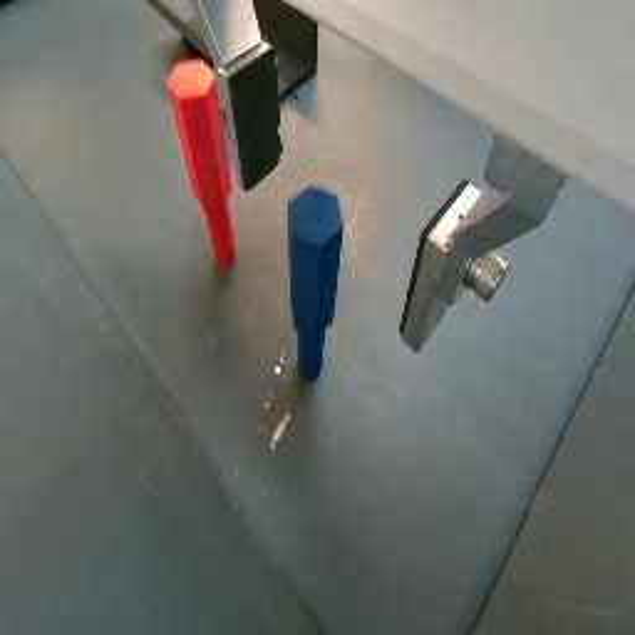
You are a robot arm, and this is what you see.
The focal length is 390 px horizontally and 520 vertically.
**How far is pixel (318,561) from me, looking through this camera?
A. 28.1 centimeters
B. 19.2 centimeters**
B.

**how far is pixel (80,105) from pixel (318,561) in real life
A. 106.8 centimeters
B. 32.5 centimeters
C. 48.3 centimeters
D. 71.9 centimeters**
B.

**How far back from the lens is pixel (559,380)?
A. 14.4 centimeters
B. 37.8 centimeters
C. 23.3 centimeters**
C.

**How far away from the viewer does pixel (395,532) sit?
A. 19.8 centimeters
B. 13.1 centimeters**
A.

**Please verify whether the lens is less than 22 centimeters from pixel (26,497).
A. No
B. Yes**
B.

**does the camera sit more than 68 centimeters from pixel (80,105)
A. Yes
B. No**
B.

